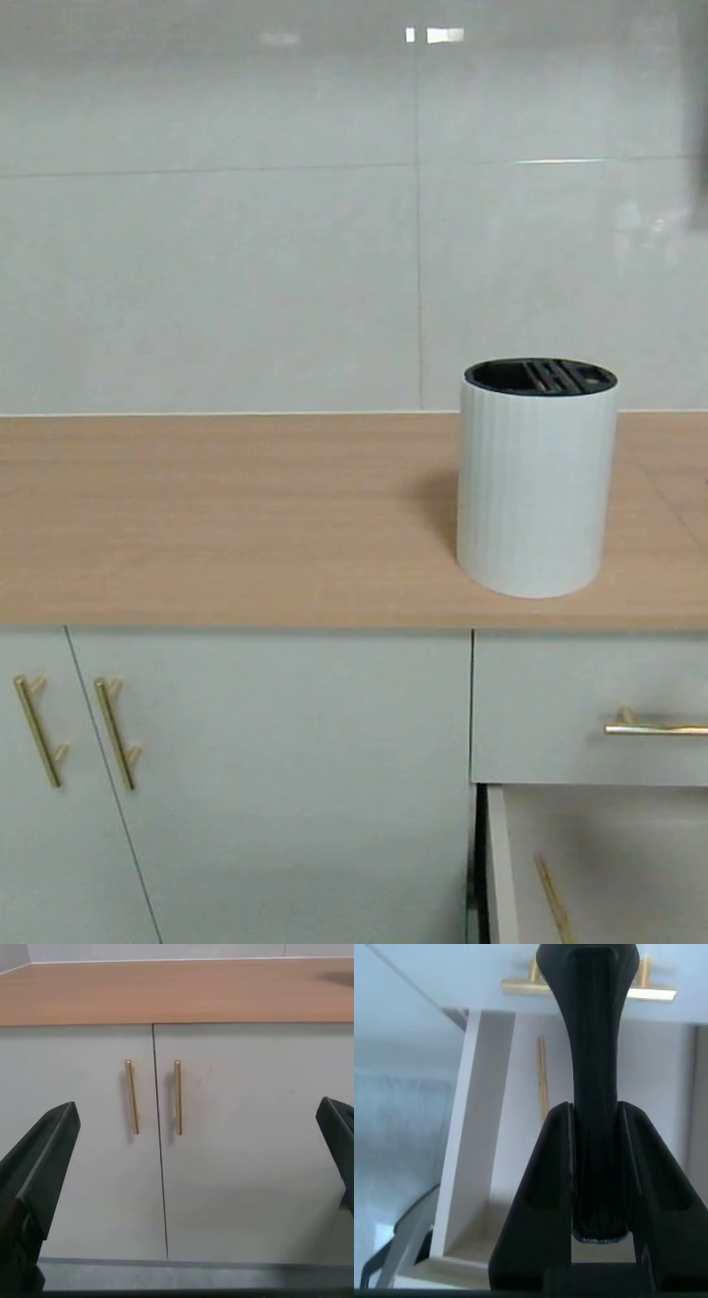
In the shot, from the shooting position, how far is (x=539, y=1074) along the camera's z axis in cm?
57.5

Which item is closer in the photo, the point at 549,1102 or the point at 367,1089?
the point at 549,1102

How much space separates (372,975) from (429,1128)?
0.787 m

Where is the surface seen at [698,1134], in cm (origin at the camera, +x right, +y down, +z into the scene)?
(24.2, 1.9, 43.8)

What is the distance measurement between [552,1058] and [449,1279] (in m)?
0.373

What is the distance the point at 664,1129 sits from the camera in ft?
1.661

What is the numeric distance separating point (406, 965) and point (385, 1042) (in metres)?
0.303

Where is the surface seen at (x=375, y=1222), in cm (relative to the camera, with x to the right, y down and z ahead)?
(-47.7, 31.8, 106.7)

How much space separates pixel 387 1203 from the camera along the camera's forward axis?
106.7 centimetres

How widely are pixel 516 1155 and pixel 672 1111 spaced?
10.84 inches

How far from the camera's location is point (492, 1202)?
573 mm

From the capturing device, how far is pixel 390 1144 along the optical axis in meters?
1.095

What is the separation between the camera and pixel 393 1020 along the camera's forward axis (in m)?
0.442

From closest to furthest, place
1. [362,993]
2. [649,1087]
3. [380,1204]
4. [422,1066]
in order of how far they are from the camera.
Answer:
[362,993], [649,1087], [422,1066], [380,1204]

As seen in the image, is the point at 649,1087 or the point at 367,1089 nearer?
the point at 649,1087

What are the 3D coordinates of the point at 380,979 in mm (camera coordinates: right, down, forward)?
(-143, -136, 328)

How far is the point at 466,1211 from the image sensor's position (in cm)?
49.2

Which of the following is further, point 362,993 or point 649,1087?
point 649,1087

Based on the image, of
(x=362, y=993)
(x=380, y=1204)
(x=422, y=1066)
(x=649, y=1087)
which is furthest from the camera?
(x=380, y=1204)

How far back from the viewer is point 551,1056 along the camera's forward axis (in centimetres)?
57.3

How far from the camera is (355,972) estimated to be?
32.0 cm

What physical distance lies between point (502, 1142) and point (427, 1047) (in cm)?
20.1

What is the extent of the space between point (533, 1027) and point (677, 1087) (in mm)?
273
